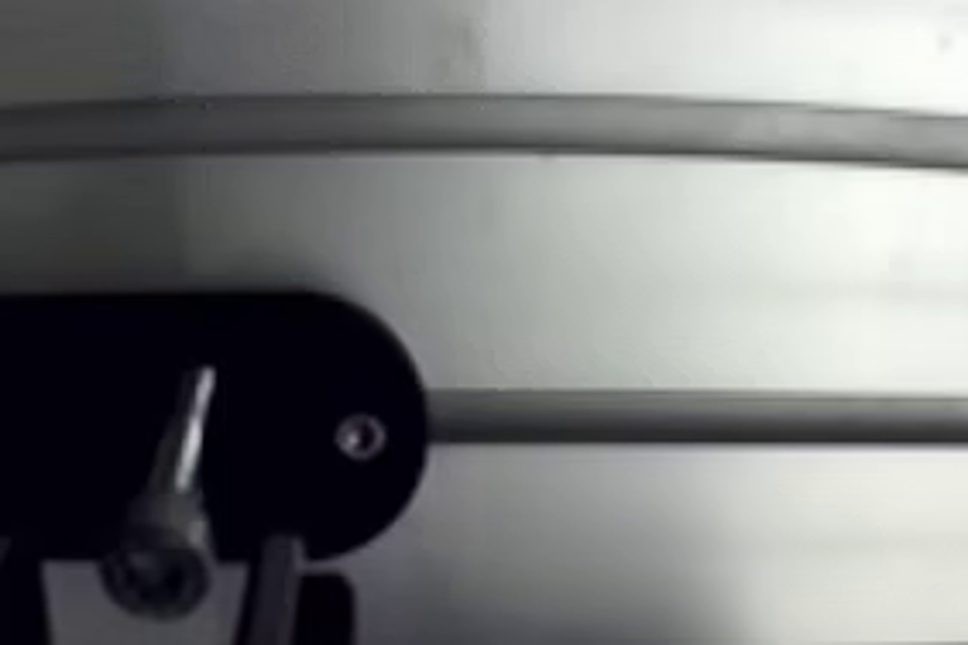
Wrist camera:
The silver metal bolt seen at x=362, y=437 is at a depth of 21.6cm.
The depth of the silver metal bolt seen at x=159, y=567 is 17.9cm.
